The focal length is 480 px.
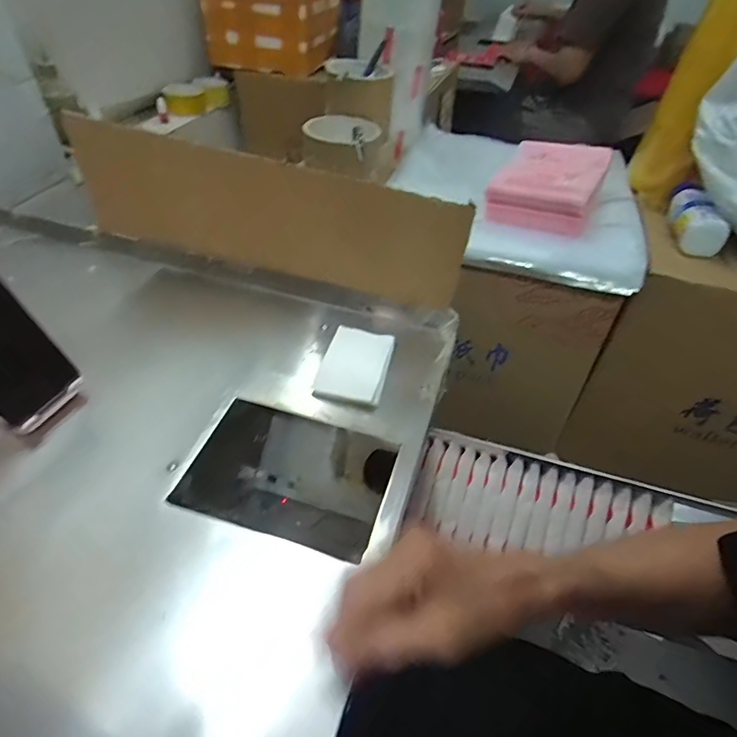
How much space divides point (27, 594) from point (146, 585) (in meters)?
0.142

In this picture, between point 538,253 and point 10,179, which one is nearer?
point 538,253

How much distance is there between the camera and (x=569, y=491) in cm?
46.7

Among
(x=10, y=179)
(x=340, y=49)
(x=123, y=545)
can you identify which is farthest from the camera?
(x=340, y=49)

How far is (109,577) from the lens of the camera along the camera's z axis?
2.107 feet

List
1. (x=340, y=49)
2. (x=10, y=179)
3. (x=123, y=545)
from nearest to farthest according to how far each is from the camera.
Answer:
(x=123, y=545)
(x=10, y=179)
(x=340, y=49)

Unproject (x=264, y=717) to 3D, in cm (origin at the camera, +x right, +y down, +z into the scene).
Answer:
(-15.4, 51.8, 70.7)

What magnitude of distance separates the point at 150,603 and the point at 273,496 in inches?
10.74

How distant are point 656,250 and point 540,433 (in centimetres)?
32.0

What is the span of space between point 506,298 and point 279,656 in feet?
2.071

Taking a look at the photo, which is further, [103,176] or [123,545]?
[123,545]

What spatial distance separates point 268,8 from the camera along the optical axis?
1036 millimetres

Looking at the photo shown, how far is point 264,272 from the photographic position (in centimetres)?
59.5

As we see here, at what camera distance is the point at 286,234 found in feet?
1.797

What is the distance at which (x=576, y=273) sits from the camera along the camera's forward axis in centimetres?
57.5

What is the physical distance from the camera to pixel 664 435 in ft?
2.302

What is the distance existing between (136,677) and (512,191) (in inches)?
32.24

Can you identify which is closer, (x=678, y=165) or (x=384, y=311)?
(x=384, y=311)

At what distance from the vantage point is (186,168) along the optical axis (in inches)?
21.13

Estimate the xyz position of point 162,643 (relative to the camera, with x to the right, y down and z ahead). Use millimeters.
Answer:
(-293, 390, 676)

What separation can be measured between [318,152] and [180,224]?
0.628 ft

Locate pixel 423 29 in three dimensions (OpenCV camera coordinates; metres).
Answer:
(0.078, -0.480, 0.675)

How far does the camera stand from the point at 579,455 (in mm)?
769
